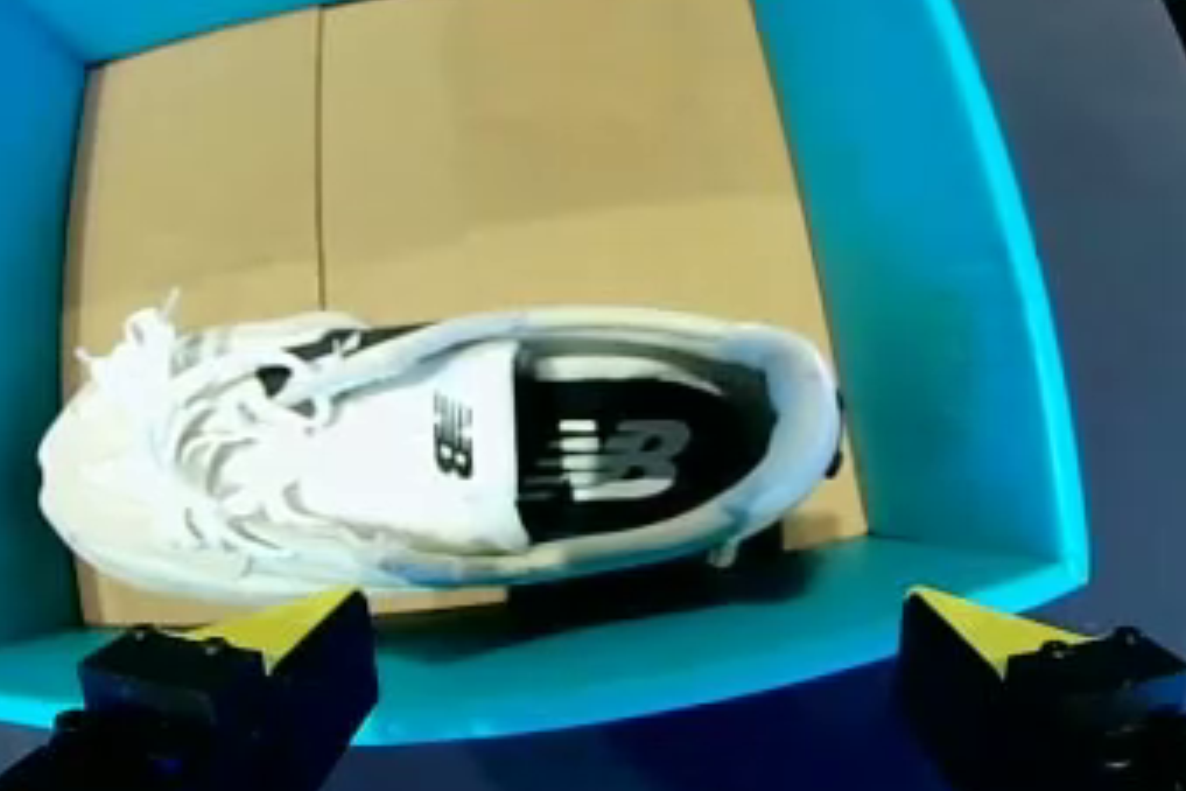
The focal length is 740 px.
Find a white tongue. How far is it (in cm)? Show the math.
Pixel: (414, 460)
Edge pixels: (405, 376), (414, 540)
Span in the image = √((414 − 405)² + (540 − 376)²) = 164 px
Physical span ≈ 4.3 cm
Depth = focal length × physical span / span in the image = 740 × 4.3 / 164 = 19.4 cm
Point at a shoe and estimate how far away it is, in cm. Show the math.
Pixel: (505, 449)
Edge pixels: (439, 323), (439, 586)
Span in the image = 586 − 323 = 263 px
Physical span ≈ 6.8 cm
Depth = focal length × physical span / span in the image = 740 × 6.8 / 263 = 19.1 cm
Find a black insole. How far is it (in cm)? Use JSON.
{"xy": [613, 453], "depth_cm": 24.4}
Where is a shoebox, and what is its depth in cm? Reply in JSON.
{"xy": [484, 85], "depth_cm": 31.3}
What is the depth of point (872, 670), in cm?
27.9
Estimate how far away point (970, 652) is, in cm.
8.1
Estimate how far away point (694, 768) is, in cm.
26.5
